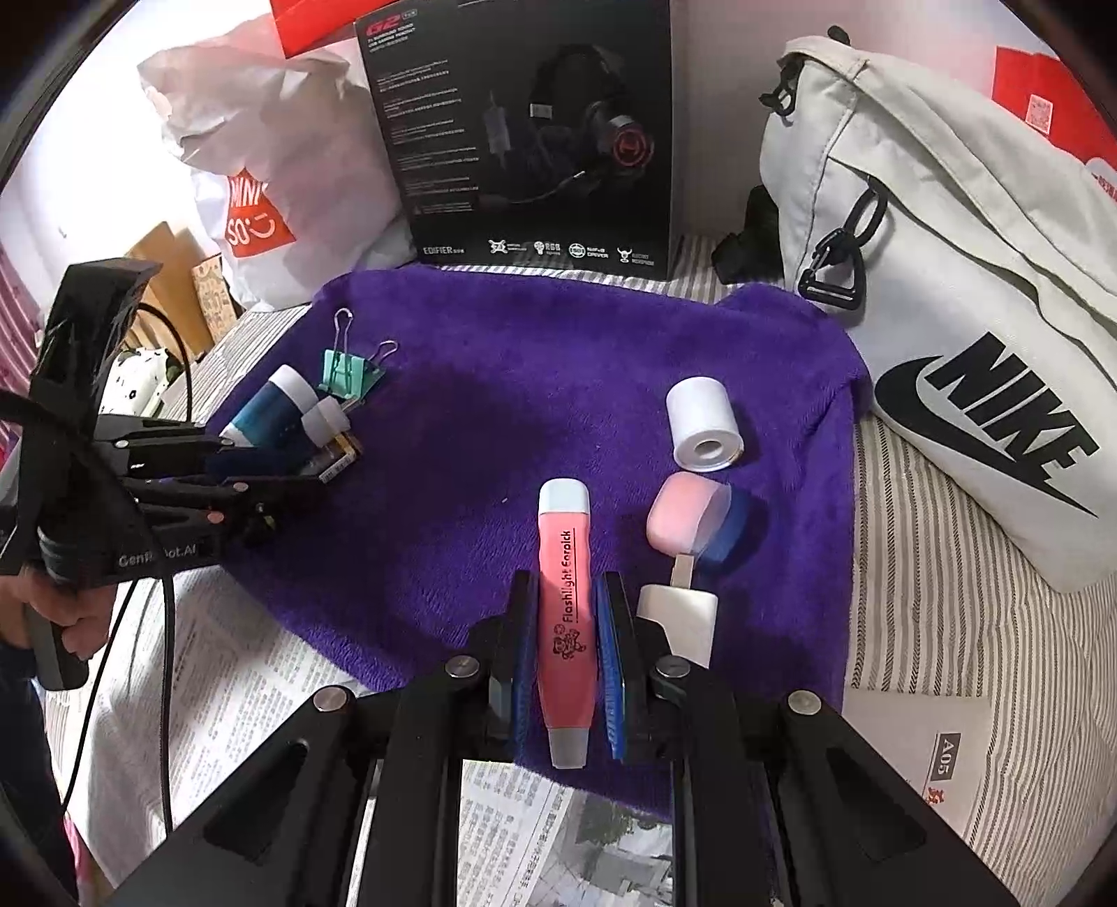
Answer farther or closer: relative to the camera, which way must the pink earpick move to reach the white roll?
Answer:
farther
which way does the white roll move in the image to get to the pink earpick, up or down?
Answer:
down
